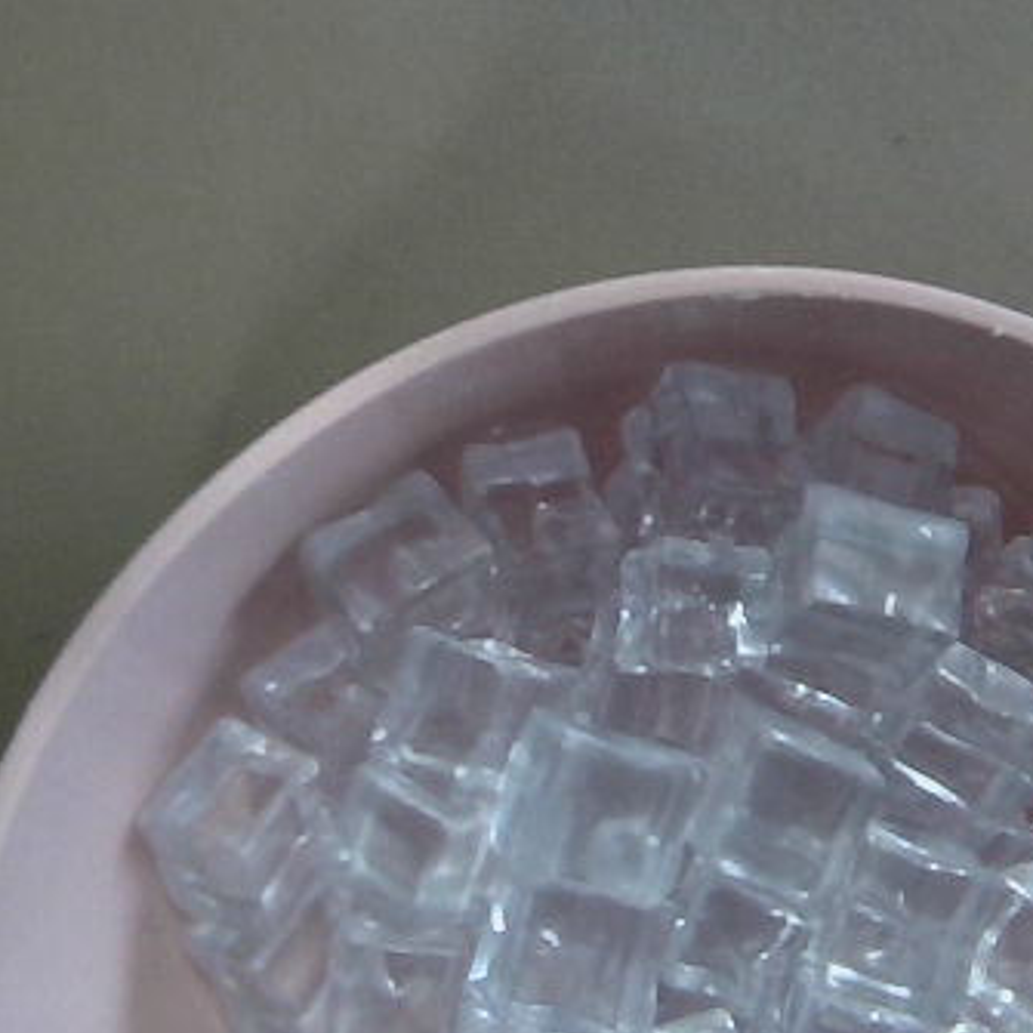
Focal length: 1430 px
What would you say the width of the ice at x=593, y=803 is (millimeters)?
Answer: 29
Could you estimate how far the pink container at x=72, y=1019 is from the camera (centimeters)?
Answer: 20.4
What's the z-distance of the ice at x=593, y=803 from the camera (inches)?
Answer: 8.5
